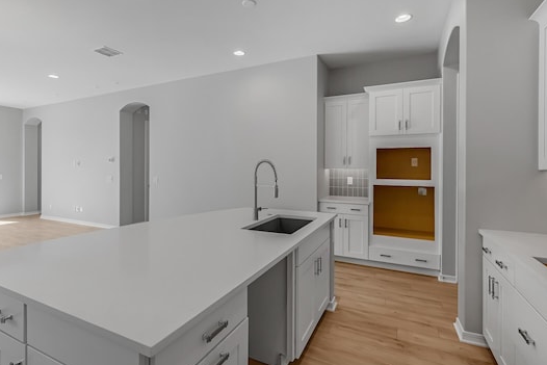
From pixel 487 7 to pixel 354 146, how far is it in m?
2.22

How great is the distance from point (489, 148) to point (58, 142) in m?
8.26

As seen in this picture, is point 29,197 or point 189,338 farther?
point 29,197

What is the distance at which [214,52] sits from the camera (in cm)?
380

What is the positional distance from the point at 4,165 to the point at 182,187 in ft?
18.6

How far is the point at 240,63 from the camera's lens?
14.0 ft

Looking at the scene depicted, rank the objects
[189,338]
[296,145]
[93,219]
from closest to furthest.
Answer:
[189,338] < [296,145] < [93,219]

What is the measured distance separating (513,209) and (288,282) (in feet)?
5.55

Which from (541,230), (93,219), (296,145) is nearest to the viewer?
(541,230)

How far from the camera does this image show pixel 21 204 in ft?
24.2

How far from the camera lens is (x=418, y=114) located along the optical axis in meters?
3.54

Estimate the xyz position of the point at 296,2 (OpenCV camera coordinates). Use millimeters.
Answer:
(226, -1776, 2661)

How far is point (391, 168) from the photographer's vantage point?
4.07m

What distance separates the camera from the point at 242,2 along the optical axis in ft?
8.64

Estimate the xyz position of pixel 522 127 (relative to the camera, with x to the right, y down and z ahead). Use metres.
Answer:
(1.74, -0.39, 2.02)

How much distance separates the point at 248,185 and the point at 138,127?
3447 millimetres

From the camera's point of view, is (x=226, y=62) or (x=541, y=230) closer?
(x=541, y=230)

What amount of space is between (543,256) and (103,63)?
17.5 feet

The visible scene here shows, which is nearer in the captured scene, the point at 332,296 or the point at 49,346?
the point at 49,346

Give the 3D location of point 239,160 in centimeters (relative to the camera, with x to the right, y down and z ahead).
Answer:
(-57, -37, 454)

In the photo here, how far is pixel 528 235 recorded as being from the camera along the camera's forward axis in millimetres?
1996

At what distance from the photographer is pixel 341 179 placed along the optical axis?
450cm

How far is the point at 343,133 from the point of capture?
4151mm
